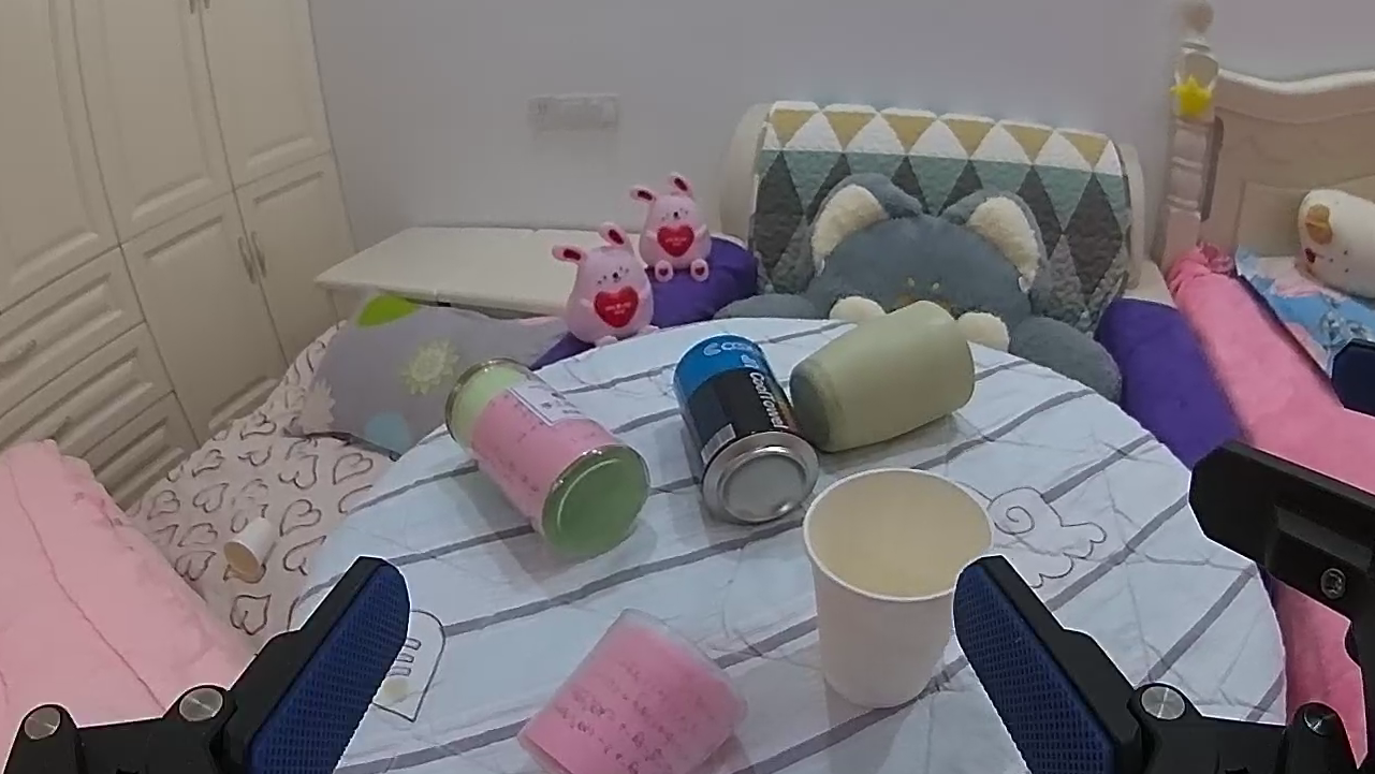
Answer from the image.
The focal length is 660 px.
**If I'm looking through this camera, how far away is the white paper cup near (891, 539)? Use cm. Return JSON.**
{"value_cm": 26}

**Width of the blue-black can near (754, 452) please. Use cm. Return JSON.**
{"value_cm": 6}

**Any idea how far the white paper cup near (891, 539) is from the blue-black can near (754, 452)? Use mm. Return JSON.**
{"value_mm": 94}

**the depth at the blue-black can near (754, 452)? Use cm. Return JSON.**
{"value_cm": 34}

